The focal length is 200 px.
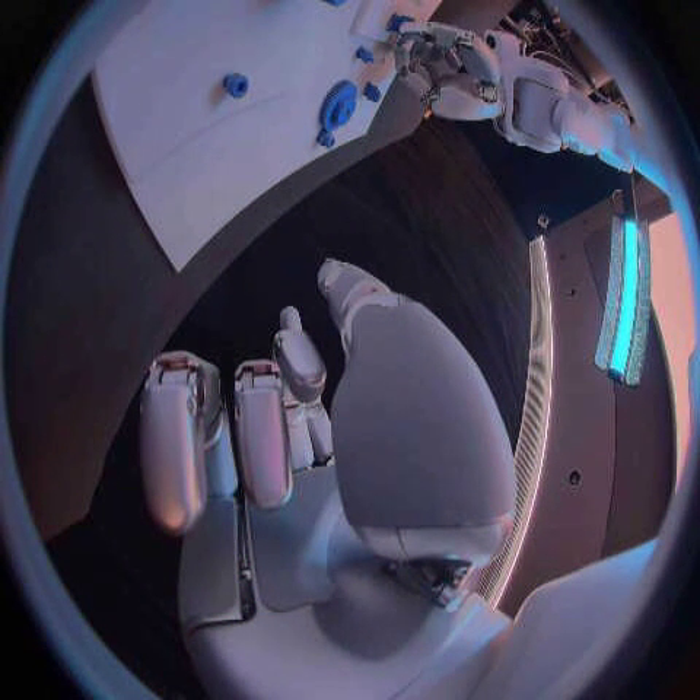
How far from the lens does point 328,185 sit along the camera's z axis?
371mm

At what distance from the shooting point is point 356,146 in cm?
34.2

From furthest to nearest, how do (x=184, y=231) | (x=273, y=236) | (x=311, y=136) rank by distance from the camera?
(x=273, y=236) → (x=311, y=136) → (x=184, y=231)

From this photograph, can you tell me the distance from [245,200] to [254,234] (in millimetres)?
92

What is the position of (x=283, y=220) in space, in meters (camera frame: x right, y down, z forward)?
(-0.110, -0.189, 0.317)

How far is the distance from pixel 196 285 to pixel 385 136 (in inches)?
21.82

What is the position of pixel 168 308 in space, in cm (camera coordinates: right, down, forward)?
(-21.8, -4.2, 18.3)

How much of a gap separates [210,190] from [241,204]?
5.9cm

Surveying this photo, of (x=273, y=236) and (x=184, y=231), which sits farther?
(x=273, y=236)

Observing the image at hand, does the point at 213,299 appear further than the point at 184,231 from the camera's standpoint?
Yes

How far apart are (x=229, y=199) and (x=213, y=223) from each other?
2.8cm

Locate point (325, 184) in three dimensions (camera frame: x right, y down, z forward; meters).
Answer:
(-0.040, -0.288, 0.366)

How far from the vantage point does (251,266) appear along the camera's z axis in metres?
0.29

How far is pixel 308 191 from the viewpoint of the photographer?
0.34 m

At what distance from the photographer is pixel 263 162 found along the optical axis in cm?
16.9

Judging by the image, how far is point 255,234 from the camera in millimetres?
283

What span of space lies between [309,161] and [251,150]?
0.13 meters

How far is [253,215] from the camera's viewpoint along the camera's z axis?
24.0 centimetres

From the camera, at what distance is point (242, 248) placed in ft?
0.90

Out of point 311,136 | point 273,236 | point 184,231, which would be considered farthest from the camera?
point 273,236

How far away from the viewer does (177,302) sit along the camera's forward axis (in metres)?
0.19

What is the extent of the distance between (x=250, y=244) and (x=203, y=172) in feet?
0.57
